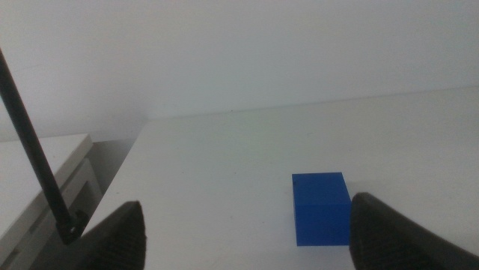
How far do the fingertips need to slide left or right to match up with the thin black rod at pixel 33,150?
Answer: left by 25.9 centimeters
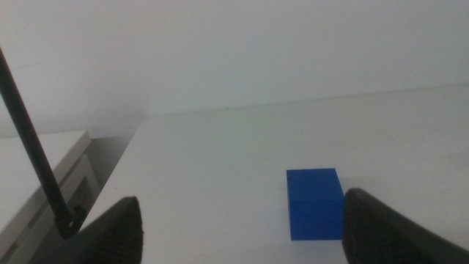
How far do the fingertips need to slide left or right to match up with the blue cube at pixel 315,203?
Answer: right by 7.0 centimeters
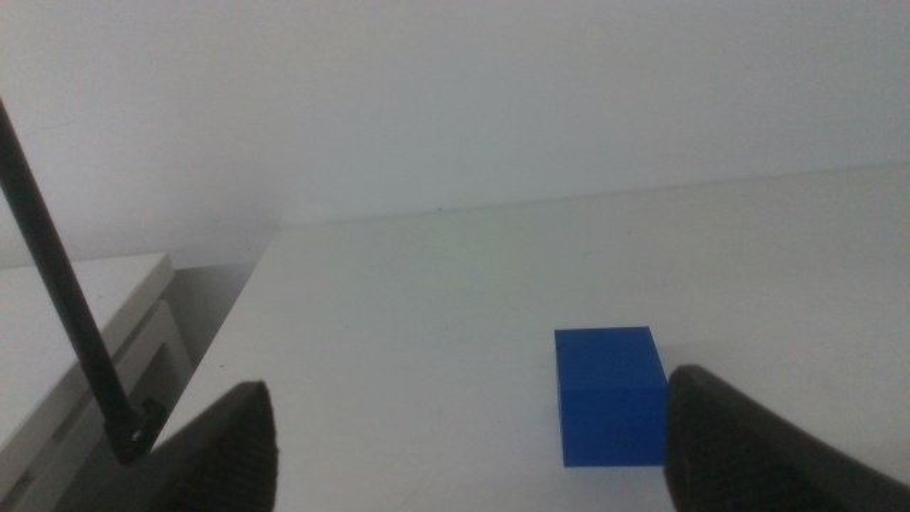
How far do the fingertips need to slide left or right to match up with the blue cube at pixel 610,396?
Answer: right by 6.9 centimeters
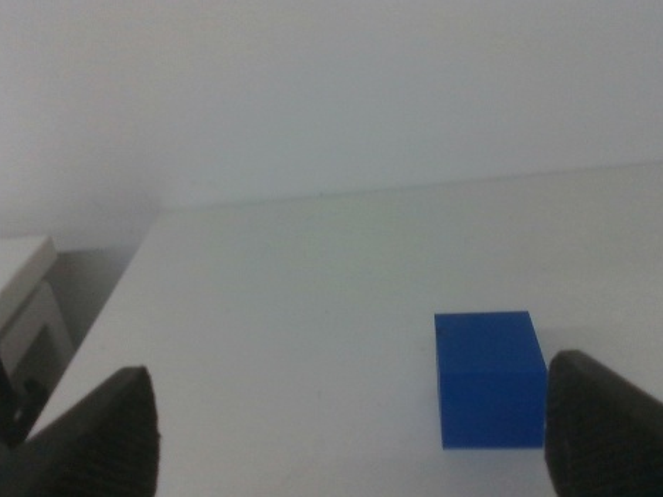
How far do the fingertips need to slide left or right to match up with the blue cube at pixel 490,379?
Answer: right by 6.9 centimeters
